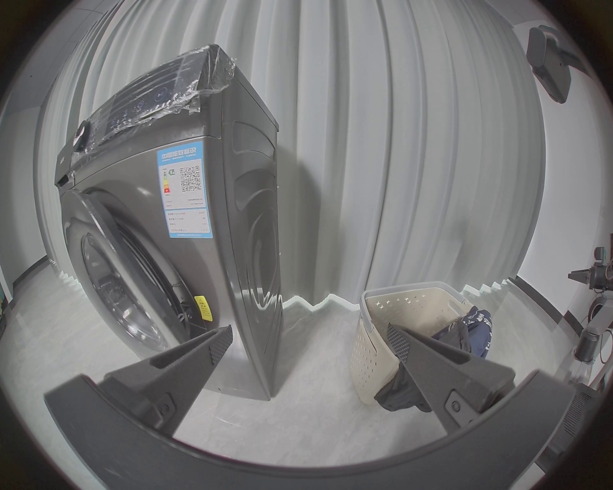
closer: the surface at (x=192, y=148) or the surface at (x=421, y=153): The surface at (x=192, y=148).
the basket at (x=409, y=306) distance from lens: 0.527 m.
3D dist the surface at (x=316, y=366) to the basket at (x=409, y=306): 0.424 m.
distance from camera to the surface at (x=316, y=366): 0.562 m.
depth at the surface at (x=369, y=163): 0.604 m.
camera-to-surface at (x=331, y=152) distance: 0.582 m.
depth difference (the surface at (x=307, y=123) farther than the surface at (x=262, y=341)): 0.198 m.
